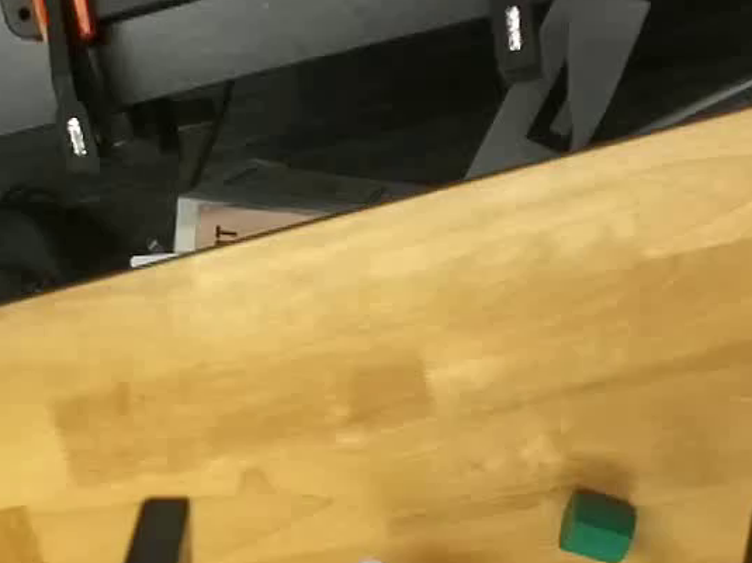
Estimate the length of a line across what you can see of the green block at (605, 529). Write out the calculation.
True size ≈ 4.3 cm
Edge pixels: (564, 517), (633, 537)
Size in pixels = sqrt((633 - 564)^2 + (537 - 517)^2) = 72 px
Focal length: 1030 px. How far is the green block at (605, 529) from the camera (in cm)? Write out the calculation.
Depth = focal length * true size / size in pixels = 1030 * 4.3 / 72 = 61.5 cm
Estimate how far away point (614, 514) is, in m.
0.64
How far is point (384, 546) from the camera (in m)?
0.72
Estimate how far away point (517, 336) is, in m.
0.65
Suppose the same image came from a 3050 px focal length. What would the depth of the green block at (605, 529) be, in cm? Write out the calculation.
Depth = focal length * true size / size in pixels = 3050 * 4.3 / 72 = 182.2 cm
